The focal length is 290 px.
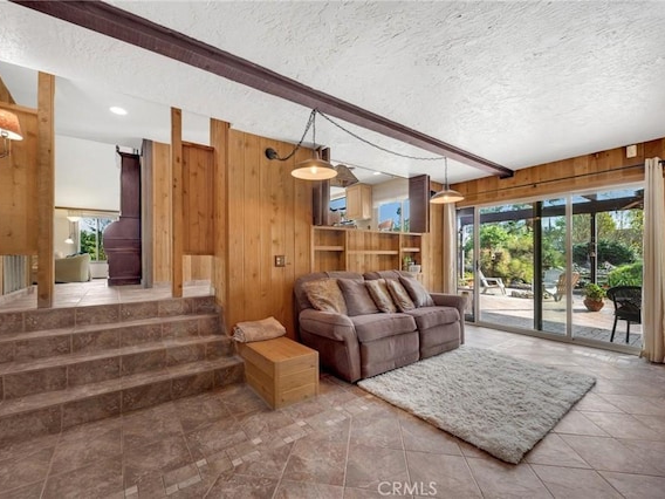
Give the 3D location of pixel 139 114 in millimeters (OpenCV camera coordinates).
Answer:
(-2303, -1610, 3344)

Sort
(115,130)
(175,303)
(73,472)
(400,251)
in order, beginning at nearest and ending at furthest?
(73,472) < (175,303) < (115,130) < (400,251)

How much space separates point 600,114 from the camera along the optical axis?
3.02 metres

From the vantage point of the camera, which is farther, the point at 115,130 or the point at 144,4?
the point at 115,130

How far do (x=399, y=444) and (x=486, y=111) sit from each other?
304 cm

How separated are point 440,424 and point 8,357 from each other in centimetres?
329

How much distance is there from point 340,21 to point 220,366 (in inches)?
113

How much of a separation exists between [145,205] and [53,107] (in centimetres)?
196

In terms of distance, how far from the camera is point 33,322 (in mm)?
2348

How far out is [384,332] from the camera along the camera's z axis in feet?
9.93

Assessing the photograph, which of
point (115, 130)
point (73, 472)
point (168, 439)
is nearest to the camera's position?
point (73, 472)

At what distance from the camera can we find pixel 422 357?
3.45 m

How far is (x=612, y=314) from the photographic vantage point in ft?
13.6

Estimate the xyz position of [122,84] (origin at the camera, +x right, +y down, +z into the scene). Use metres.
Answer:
(-1.76, -1.37, 2.34)

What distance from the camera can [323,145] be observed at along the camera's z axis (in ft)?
12.5

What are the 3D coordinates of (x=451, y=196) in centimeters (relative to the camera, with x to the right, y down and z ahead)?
(153, -69, 384)

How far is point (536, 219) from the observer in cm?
478

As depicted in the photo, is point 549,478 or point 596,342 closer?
point 549,478

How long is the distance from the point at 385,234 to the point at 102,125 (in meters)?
4.30

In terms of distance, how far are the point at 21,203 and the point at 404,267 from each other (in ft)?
16.0

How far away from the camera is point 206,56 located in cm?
193

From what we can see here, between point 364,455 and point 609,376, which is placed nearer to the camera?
point 364,455

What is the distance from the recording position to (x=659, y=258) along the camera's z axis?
3.51 metres
